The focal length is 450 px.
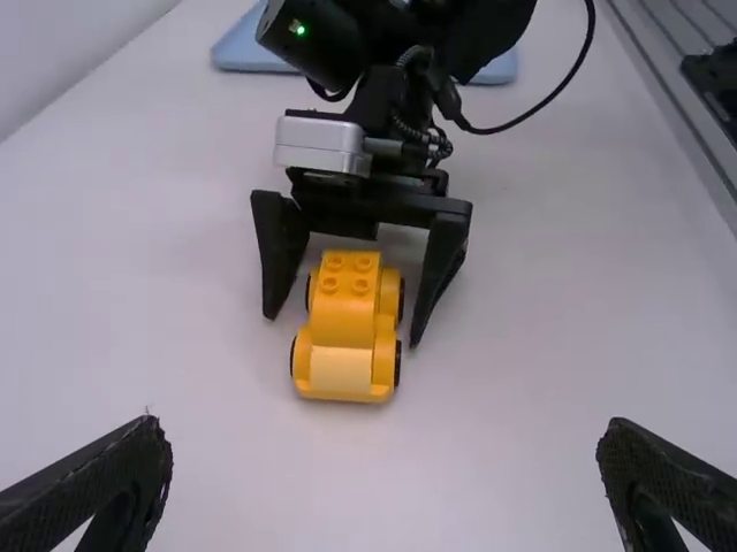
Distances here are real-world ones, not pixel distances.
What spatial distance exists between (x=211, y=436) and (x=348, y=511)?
84 millimetres

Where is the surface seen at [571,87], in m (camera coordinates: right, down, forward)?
(0.218, -0.217, 0.503)

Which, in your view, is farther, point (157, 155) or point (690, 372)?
point (157, 155)

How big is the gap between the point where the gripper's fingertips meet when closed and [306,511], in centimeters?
14.9

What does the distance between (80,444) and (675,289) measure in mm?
381

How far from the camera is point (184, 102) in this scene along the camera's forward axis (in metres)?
0.49

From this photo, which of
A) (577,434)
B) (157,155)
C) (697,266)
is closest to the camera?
(577,434)

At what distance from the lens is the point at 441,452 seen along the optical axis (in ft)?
0.77

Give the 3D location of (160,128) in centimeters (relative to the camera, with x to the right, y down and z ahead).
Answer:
(-22.2, -15.5, 45.4)

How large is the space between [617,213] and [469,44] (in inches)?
7.42

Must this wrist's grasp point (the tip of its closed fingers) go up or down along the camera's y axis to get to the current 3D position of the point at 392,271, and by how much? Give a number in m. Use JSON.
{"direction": "up", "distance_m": 0.039}

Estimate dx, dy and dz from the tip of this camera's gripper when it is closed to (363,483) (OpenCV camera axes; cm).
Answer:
(-0.8, 6.8, 13.1)

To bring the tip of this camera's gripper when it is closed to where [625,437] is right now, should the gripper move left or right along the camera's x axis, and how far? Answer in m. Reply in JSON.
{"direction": "right", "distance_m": 0.047}

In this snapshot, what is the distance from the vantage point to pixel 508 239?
34.1 cm

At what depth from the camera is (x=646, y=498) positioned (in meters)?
0.08

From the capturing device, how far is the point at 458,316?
294 millimetres

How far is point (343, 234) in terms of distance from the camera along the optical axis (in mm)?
309

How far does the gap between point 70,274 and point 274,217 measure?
17.2 centimetres

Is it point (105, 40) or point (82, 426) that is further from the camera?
point (105, 40)

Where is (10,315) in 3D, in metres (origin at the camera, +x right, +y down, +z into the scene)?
(-0.246, 0.024, 0.298)

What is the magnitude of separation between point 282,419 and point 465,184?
0.810 ft

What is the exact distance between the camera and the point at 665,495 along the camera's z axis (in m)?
0.07

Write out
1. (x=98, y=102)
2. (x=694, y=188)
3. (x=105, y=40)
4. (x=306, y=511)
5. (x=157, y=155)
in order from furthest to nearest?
(x=105, y=40)
(x=98, y=102)
(x=157, y=155)
(x=694, y=188)
(x=306, y=511)

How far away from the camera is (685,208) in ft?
1.19

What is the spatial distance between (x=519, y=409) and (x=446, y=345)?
0.06 meters

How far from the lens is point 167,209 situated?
1.210ft

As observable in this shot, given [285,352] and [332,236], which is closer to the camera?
[285,352]
